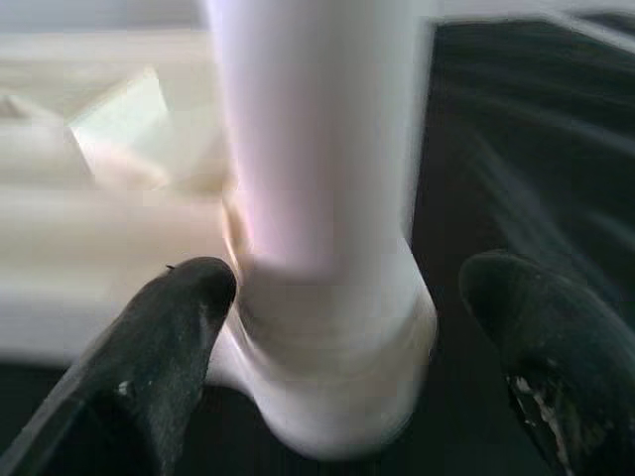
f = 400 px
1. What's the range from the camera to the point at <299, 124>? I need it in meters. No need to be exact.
Its depth is about 0.06 m.
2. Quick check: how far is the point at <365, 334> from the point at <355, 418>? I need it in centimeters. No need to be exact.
Around 2 cm.
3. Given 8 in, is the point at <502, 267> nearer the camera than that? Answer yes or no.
yes
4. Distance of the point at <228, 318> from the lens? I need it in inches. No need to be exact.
Its depth is about 4 in.
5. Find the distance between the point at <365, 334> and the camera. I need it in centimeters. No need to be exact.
It's about 9 cm away.
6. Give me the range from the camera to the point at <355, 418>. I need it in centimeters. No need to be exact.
I'd say 9 cm.
